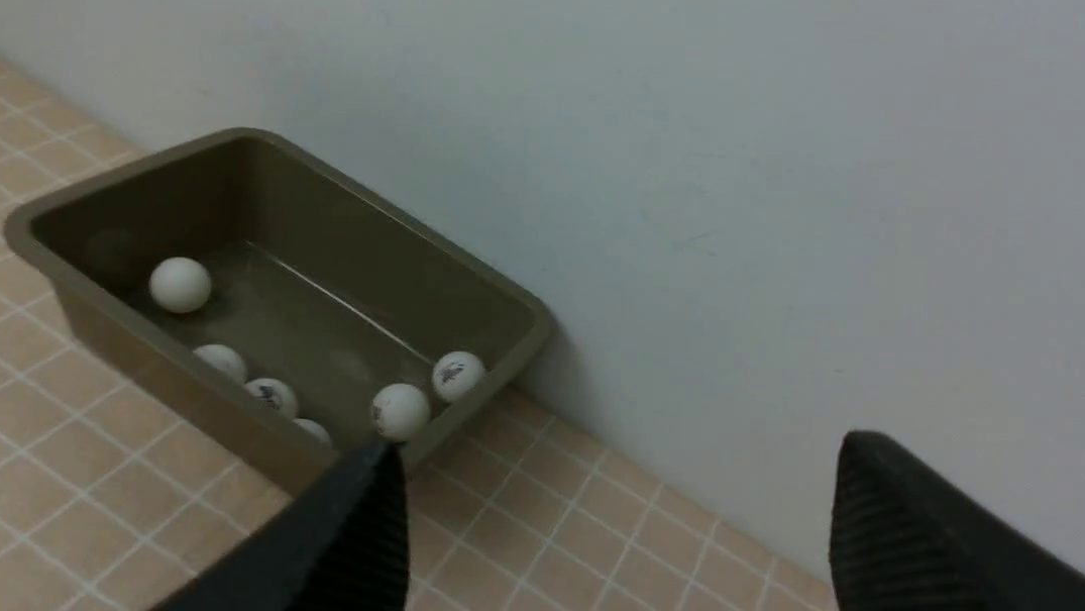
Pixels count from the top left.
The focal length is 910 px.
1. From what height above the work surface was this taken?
49.9 cm
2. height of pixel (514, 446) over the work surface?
0.0 cm
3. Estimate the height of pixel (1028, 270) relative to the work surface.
28.8 cm
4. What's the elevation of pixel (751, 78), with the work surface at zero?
31.2 cm
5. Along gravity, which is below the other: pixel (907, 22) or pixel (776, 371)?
pixel (776, 371)
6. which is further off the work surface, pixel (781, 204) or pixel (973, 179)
pixel (973, 179)
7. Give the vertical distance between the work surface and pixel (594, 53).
27.9 cm
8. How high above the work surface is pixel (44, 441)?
0.0 cm
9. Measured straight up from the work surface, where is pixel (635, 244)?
16.8 cm
